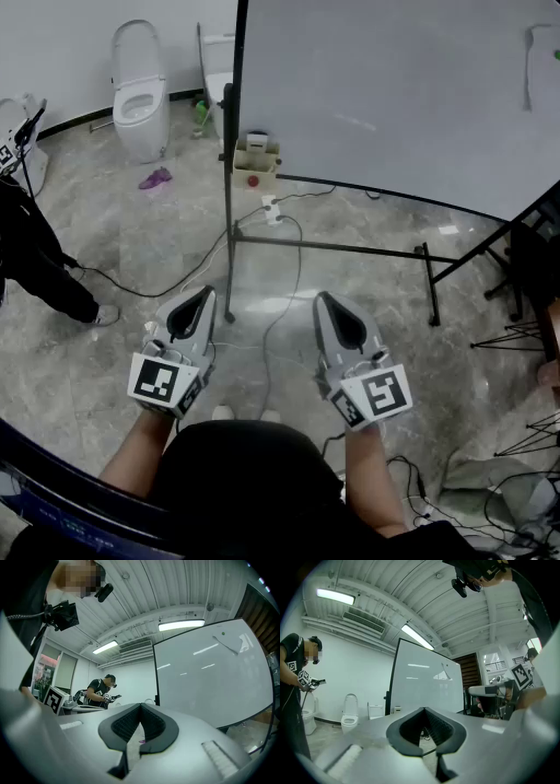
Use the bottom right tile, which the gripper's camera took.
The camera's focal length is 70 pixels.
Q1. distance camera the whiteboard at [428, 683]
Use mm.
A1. 719mm

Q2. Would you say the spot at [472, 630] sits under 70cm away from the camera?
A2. no

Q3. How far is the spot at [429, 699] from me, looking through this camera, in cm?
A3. 67.8cm

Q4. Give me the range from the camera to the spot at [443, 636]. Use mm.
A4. 1826mm

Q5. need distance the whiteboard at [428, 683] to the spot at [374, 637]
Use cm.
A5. 207.2cm

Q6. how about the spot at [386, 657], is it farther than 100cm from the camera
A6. yes

